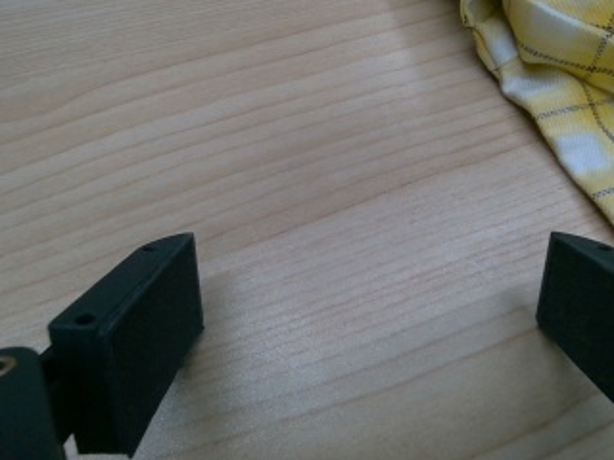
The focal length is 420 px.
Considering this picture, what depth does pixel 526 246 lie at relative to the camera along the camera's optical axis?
108 mm

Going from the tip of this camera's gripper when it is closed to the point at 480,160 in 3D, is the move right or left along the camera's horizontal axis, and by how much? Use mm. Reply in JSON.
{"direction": "right", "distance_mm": 37}

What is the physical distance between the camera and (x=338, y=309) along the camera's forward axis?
0.102 metres

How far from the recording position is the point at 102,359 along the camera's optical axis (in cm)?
5.9

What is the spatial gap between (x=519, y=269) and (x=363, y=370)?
0.048 m

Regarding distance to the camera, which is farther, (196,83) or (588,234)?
(196,83)

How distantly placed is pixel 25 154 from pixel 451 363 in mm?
135

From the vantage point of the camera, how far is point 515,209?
11.3 centimetres

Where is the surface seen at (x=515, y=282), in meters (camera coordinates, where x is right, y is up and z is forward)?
(0.053, -0.013, 0.103)

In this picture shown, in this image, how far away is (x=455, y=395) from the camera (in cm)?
9.2

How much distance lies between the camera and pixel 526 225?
0.111 meters

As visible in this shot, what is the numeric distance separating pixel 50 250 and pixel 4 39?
0.311 ft

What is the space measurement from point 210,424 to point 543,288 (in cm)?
7.9

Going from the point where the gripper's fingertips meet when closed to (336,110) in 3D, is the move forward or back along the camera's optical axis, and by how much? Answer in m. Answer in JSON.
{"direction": "forward", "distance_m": 0.020}

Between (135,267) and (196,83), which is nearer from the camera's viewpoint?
(135,267)

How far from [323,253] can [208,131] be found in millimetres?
55

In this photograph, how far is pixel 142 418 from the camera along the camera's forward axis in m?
0.068

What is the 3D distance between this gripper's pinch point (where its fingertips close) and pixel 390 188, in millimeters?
22

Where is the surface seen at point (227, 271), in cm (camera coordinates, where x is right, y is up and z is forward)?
(-2.0, -1.1, 10.9)

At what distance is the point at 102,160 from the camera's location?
0.128 meters

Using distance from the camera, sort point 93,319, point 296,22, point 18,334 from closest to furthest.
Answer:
point 93,319 < point 18,334 < point 296,22

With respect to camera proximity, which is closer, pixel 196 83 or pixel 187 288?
pixel 187 288

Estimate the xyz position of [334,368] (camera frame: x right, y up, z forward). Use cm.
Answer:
(0.7, -3.2, 9.6)

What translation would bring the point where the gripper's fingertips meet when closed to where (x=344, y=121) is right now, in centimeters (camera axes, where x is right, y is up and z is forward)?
(-0.3, 4.2, 1.8)

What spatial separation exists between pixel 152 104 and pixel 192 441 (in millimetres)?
102

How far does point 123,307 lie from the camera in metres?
0.064

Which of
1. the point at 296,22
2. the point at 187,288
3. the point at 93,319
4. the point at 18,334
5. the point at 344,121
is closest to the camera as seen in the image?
the point at 93,319
